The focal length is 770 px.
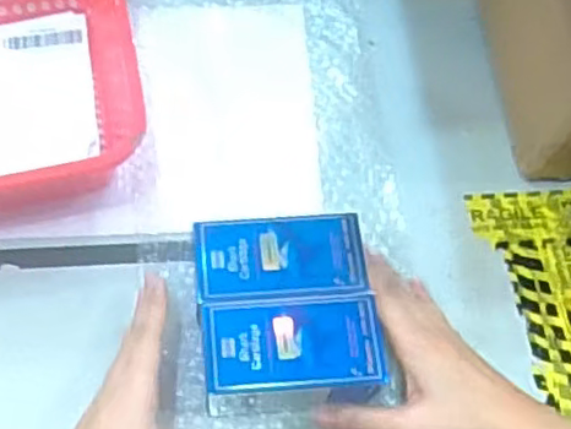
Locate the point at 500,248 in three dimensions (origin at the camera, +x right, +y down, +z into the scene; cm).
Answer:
(15.3, 2.5, 56.2)

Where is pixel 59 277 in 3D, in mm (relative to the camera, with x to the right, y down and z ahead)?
(-157, 44, 521)

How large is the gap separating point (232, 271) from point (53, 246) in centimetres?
14.6

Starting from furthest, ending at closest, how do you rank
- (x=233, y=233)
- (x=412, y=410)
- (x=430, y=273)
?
(x=430, y=273) → (x=233, y=233) → (x=412, y=410)

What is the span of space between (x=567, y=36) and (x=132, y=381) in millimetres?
346

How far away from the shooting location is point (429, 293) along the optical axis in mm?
535

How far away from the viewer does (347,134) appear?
0.59 meters

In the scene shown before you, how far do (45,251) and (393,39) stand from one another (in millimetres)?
322

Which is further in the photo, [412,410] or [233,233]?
[233,233]

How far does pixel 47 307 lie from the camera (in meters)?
0.51

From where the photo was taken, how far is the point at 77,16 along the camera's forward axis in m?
0.62

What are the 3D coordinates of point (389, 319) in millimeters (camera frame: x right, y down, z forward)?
(62, 64, 468)

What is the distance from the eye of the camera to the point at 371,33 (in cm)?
63.6

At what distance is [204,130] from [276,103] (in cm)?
6.0

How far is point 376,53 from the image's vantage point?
2.054 ft

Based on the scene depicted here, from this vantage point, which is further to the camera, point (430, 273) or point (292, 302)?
point (430, 273)

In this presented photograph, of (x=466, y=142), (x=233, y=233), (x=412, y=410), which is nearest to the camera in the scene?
(x=412, y=410)

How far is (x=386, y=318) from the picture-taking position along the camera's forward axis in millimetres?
469

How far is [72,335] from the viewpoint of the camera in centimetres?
50.2

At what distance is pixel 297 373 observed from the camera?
1.460 feet

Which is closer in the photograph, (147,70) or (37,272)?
(37,272)

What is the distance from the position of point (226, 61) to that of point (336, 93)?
0.09 metres

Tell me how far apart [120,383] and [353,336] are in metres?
0.14
